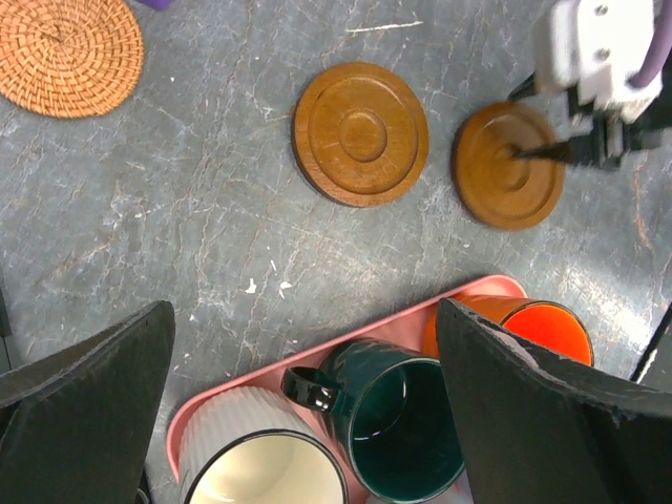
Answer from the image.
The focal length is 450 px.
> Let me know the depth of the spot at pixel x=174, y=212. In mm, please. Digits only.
307
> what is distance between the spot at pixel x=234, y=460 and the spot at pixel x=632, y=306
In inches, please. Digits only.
15.6
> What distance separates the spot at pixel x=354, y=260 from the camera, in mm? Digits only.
353
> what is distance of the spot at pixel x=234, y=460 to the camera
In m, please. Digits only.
0.291
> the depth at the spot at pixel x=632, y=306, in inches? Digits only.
17.8
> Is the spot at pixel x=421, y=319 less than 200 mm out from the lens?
no
